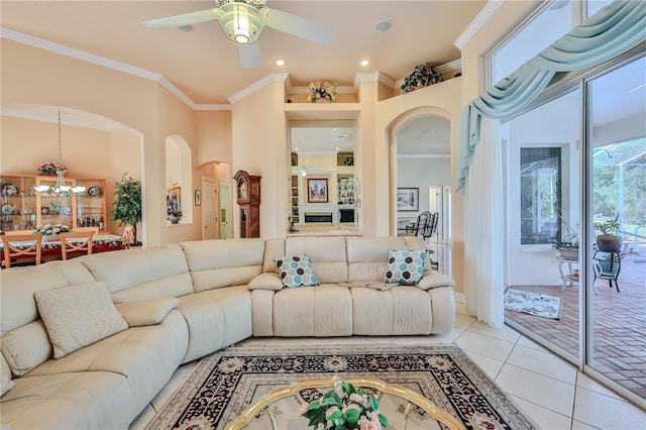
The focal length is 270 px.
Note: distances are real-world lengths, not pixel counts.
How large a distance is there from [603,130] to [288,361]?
3.23 m

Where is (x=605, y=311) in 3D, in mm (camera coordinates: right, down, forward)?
(2888, 987, 2738)

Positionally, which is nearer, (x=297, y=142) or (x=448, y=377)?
(x=448, y=377)

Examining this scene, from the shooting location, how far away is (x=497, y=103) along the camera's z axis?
2699 mm

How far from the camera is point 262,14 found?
2236mm

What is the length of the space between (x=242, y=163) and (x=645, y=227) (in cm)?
522

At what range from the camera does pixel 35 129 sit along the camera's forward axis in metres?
5.64

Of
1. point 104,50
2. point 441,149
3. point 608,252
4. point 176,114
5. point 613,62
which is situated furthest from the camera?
point 441,149

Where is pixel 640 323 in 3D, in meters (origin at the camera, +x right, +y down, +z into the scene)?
(3.05, 1.04, 2.57)

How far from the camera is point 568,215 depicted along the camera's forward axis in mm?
3105

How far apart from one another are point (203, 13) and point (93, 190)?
5783mm

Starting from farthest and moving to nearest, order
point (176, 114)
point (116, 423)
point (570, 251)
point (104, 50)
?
point (176, 114), point (104, 50), point (570, 251), point (116, 423)

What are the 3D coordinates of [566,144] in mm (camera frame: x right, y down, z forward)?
(2826, -813, 3102)

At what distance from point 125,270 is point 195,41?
3085 millimetres

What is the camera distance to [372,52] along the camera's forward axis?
388cm

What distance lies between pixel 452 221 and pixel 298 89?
139 inches

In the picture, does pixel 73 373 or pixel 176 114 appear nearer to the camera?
pixel 73 373

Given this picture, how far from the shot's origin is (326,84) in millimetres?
4574

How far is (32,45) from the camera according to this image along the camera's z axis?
357 cm

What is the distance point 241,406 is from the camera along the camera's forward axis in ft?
5.93

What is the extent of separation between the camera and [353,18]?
3.16 m

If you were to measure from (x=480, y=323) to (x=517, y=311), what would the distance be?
26.9 inches

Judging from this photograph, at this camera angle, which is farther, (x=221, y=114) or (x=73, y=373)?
(x=221, y=114)
